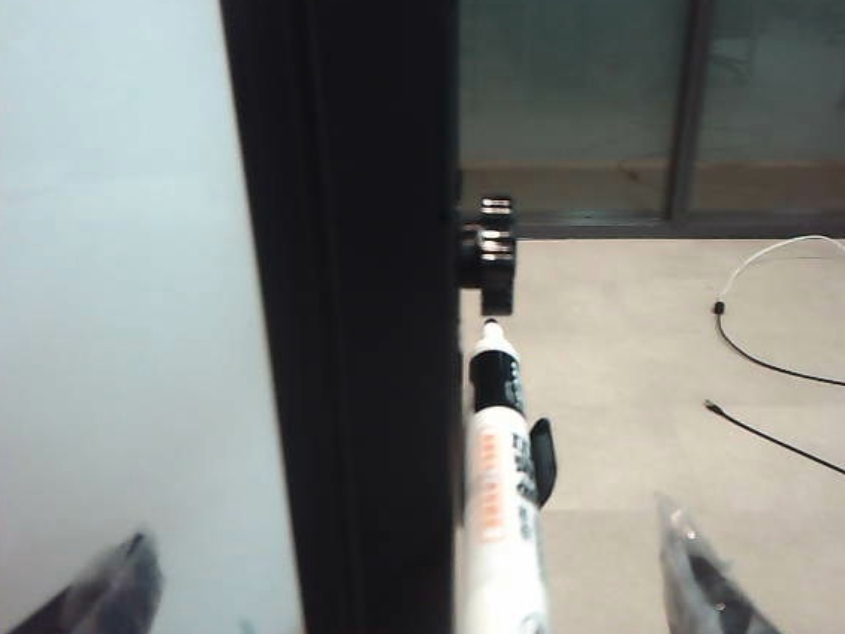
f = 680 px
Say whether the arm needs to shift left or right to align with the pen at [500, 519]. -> right
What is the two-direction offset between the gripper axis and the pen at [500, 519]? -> right by 1.4 cm / down by 2.2 cm
